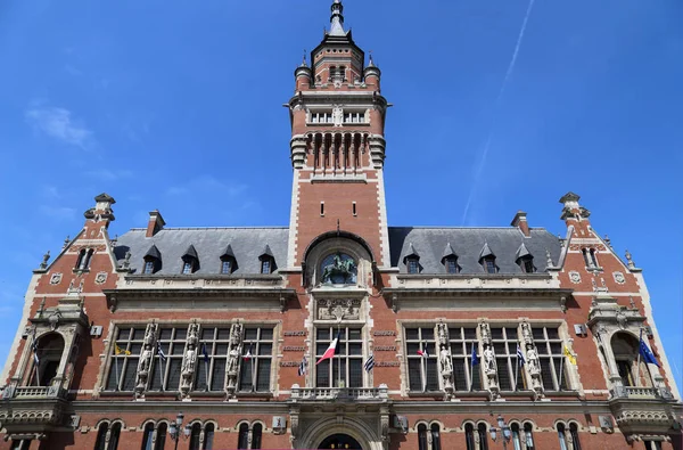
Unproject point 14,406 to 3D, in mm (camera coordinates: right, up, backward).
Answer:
(-17980, -9944, -27266)

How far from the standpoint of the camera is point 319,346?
3050 cm

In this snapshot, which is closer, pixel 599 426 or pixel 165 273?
pixel 599 426

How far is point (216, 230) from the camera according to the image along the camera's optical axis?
39.3 meters

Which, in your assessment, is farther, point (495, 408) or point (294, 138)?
point (294, 138)

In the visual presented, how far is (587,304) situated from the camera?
31.8 meters

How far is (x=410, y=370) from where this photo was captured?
1170 inches

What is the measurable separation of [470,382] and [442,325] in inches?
145

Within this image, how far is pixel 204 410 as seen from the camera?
28016 millimetres

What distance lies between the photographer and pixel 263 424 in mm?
27672

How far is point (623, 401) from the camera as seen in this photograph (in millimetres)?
27266

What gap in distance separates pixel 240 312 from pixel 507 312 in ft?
55.4

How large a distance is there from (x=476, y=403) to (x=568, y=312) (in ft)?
29.1

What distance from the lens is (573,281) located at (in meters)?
32.7

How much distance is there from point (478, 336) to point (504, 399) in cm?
390

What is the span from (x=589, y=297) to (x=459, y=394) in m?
11.1

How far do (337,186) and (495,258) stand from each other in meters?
12.4

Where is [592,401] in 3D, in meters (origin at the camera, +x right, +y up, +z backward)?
(14.29, -10.04, -28.25)

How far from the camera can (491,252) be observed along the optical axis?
113 feet

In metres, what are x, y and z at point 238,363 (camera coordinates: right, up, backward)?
(-6.13, -8.27, -29.55)
